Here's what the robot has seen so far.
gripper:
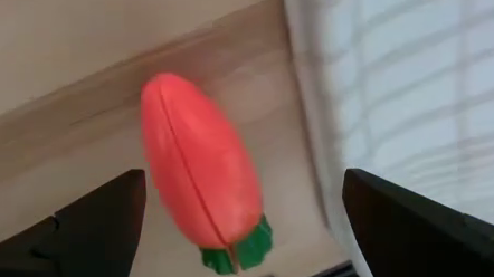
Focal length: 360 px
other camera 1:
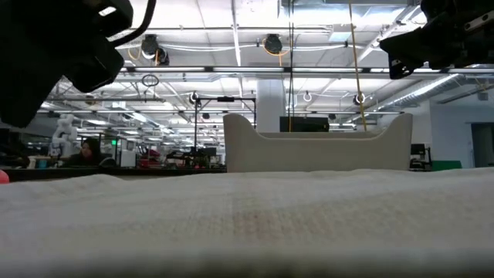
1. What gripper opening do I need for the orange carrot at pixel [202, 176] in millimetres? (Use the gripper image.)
34
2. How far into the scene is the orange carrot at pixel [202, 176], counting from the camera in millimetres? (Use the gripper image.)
122
